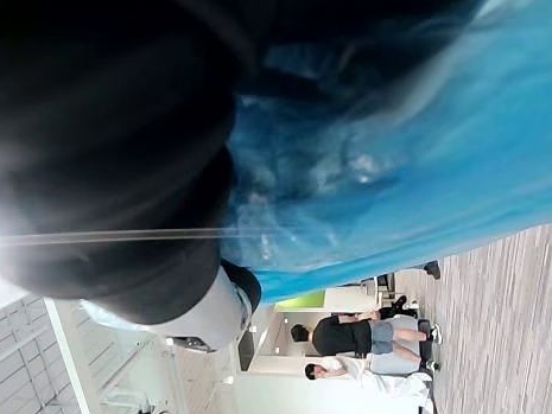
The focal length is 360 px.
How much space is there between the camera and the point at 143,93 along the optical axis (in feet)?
0.215

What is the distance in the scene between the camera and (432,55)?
0.426ft

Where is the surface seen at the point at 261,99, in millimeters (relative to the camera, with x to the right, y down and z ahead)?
(-4, -29, 101)

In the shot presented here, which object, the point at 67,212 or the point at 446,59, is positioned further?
the point at 446,59

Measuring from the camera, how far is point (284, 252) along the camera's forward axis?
0.117 meters

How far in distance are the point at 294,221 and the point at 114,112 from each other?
62mm

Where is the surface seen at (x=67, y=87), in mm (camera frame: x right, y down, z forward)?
(-33, -19, 59)

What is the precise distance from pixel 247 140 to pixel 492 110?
9.3 cm

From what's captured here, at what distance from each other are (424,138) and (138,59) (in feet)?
0.361

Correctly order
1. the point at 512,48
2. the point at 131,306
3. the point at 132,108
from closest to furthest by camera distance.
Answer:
the point at 132,108 < the point at 131,306 < the point at 512,48

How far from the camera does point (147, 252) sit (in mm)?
82

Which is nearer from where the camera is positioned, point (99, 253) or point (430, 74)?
point (99, 253)

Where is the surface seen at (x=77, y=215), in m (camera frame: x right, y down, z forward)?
(-0.040, 0.002, 0.072)

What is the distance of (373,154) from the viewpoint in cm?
12.3

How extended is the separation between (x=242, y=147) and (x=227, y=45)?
0.110ft

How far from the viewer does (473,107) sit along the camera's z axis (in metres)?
0.136

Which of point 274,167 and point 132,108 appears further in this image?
point 274,167

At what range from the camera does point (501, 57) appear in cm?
13.1

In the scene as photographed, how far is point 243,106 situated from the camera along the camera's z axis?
0.102 meters

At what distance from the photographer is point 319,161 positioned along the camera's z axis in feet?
0.352

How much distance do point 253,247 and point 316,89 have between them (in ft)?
0.168

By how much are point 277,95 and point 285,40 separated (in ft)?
0.047

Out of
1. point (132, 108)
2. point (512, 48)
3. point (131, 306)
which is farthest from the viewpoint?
point (512, 48)
